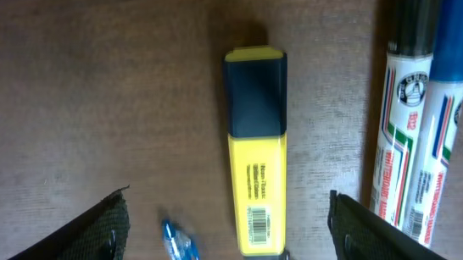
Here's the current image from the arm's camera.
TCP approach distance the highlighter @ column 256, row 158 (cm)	2.7
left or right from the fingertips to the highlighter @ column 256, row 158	right
